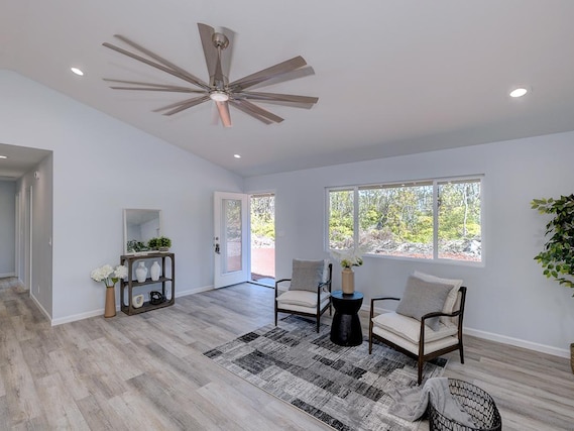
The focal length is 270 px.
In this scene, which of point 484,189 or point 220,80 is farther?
point 484,189

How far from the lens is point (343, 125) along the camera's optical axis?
356 cm

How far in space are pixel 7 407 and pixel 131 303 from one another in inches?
82.5

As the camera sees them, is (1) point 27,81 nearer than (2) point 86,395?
No

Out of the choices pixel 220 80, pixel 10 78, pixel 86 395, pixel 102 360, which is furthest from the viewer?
pixel 10 78

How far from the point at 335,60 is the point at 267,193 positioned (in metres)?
3.89

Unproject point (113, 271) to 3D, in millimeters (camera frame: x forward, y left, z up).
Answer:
(4331, 2724, -874)

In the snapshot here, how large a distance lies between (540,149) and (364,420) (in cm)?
347

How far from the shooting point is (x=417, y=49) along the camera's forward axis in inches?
86.0

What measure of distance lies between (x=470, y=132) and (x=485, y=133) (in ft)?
0.54

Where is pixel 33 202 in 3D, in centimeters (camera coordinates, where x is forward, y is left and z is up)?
(510, 466, 24)

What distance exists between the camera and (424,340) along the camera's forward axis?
2.59 meters

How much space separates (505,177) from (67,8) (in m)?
4.85

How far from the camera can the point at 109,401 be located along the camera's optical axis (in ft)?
7.69

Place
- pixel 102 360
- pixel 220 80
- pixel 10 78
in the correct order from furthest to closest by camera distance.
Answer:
pixel 10 78 → pixel 102 360 → pixel 220 80

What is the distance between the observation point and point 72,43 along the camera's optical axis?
111 inches

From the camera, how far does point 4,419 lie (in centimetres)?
214

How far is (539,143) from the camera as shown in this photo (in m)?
3.13

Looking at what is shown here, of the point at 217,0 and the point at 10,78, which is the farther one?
the point at 10,78

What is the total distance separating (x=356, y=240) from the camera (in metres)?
4.78

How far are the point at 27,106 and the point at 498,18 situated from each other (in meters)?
5.28

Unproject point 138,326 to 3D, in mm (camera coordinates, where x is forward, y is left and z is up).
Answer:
(3916, 2108, -1582)

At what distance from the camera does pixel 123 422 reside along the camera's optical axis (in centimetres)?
210
